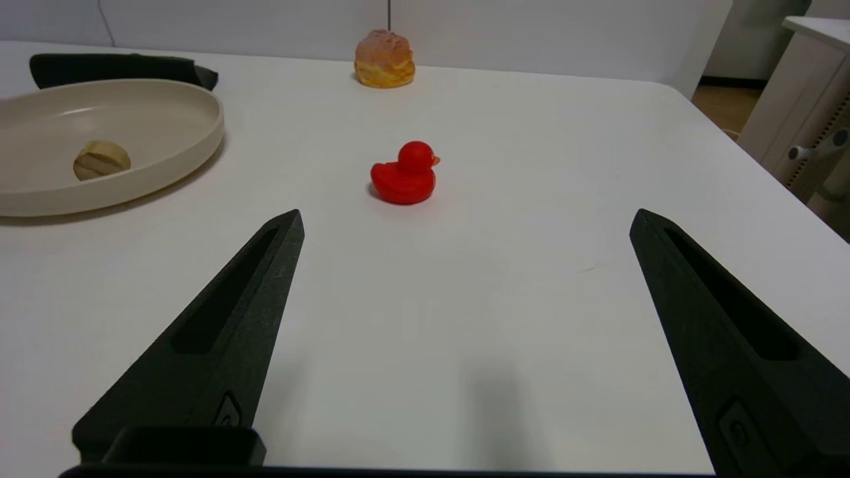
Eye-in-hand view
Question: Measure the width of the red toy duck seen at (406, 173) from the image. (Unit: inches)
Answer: 2.1 inches wide.

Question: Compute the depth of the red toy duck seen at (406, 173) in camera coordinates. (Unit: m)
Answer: Maybe 0.339 meters.

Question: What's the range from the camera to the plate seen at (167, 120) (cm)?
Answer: Roughly 42.3 centimeters from the viewpoint.

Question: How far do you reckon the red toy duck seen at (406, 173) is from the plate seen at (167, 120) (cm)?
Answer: That's roughly 26.3 centimeters.

